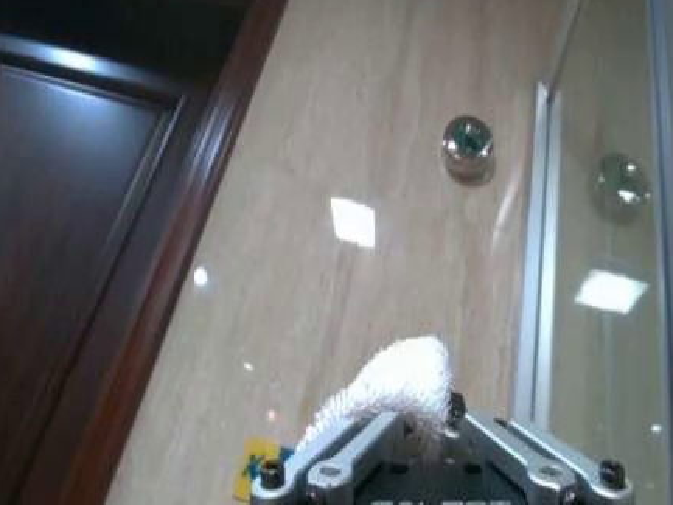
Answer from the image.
Give me the range from the camera to the spot at column 17, row 462. Measure in inches. Round it.
Answer:
32 in.
Tell me the distance from the viewpoint to the spot at column 226, row 188. Measure in inches. Round it.
Answer:
34 in.
Tell me how far into the scene the spot at column 403, row 195 sits, measured from the camera. Measure in inches. Round it.
Answer:
33 in.
which one is more distant the spot at column 64, row 454 or the spot at column 122, row 143
Answer:
The spot at column 122, row 143.
Measure the straight-line distance from the spot at column 165, row 465 to the spot at column 226, row 188. Measure in inches. Round it.
Answer:
13 in.
What is the depth value of the spot at column 165, row 465 (inches)? Round it.
Answer:
27 in.
